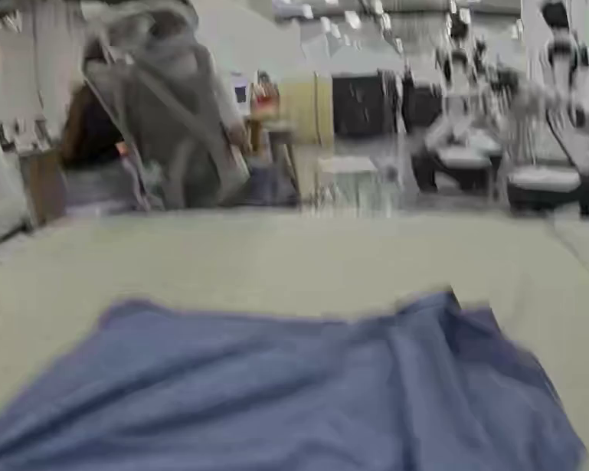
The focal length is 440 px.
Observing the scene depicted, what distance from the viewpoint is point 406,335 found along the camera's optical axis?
1.584 feet

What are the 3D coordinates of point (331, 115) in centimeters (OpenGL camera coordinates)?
(57.7, 204.3, -724.6)

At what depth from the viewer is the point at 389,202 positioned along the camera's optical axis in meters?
3.394

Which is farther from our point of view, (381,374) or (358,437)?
(381,374)

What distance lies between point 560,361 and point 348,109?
719.1cm

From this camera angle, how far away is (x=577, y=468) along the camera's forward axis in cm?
27.9

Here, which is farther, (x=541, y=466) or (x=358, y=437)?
(x=358, y=437)

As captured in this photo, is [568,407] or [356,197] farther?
[356,197]

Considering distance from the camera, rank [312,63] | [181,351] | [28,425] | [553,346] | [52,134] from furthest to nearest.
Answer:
[312,63]
[52,134]
[181,351]
[553,346]
[28,425]

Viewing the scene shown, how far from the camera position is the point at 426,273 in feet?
2.361

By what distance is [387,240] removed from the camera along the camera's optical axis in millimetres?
911

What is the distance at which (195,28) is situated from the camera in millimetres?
1231

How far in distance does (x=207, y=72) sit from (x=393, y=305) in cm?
97.4

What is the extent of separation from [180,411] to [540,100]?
2.957 m

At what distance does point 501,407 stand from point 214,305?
1.487ft

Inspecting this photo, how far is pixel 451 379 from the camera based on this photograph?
0.403 m

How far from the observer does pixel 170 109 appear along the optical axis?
4.403ft

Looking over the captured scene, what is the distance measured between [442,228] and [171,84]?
910mm

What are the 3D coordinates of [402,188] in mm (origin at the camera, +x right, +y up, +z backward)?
(975, 446, -3898)

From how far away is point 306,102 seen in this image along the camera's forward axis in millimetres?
7244

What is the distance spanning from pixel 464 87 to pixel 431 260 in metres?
3.091

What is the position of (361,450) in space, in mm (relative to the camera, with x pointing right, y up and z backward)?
(55, -188, -347)

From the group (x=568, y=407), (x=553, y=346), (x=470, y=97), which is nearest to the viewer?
(x=568, y=407)
